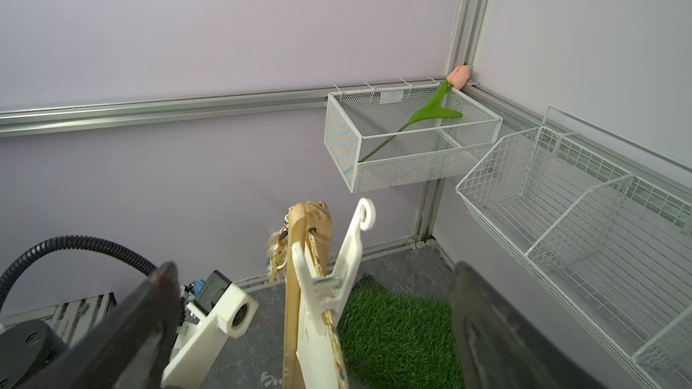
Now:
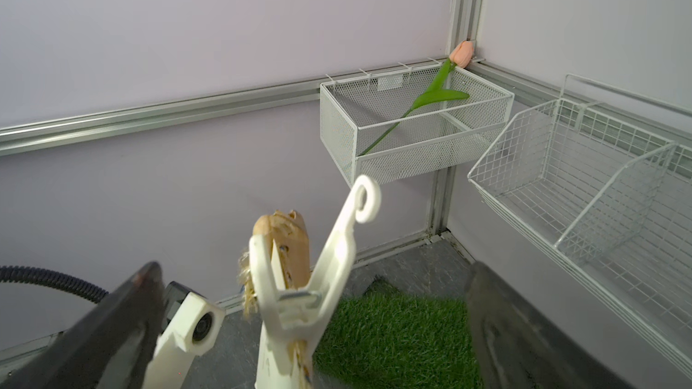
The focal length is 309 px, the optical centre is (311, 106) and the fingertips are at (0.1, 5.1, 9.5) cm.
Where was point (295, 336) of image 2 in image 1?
[327, 306]
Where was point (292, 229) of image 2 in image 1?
[322, 215]
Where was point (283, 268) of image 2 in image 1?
[312, 252]
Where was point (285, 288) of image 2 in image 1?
[316, 274]
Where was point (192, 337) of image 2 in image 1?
[232, 322]
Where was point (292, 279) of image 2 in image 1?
[319, 262]
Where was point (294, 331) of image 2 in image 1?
[325, 304]
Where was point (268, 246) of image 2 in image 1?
[303, 230]
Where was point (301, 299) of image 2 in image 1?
[328, 282]
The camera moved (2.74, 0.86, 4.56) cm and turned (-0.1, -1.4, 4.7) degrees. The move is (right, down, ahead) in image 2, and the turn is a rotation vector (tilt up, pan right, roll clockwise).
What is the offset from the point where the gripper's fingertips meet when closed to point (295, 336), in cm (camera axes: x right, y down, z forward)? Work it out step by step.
In image 1: (327, 306)
Lens distortion: small
With the camera's turn undone = (327, 306) rotated by (0.1, 1.4, -4.7) degrees = (351, 303)
Parallax in x = 351 - 295 = 56 px
Pixels from centre = 351 - 311 = 40 px
Depth = (focal length · move right - pixels from centre · move ahead) / parallax = (309 · 2.74 - 40 · 4.56) / 56 = (846.66 - 182.4) / 56 = 664.26 / 56 = 11.9 cm
Right of the camera ≈ -0.6 cm
Down from the camera ≈ 8.2 cm
Offset = (right, down, depth) - fingertips = (-0.6, 8.2, 11.9) - (0.1, 5.1, 9.5) = (-0.7, 3.1, 2.4) cm
If I closed now, would that point be between the fingertips? no
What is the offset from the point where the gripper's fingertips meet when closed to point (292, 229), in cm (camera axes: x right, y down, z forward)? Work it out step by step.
In image 1: (322, 215)
Lens distortion: small
With the camera's turn undone = (322, 215) rotated by (0.1, 1.4, -4.7) degrees = (338, 213)
Parallax in x = 338 - 292 = 46 px
Pixels from centre = 338 - 311 = 27 px
Depth = (focal length · move right - pixels from centre · move ahead) / parallax = (309 · 2.74 - 27 · 4.56) / 46 = (846.66 - 123.12) / 46 = 723.54 / 46 = 15.7 cm
Right of the camera ≈ -0.9 cm
Down from the camera ≈ 5.8 cm
Offset = (right, down, depth) - fingertips = (-0.9, 5.8, 15.7) - (0.1, 5.1, 9.5) = (-1.0, 0.7, 6.2) cm
If I closed now, would that point be between the fingertips? no
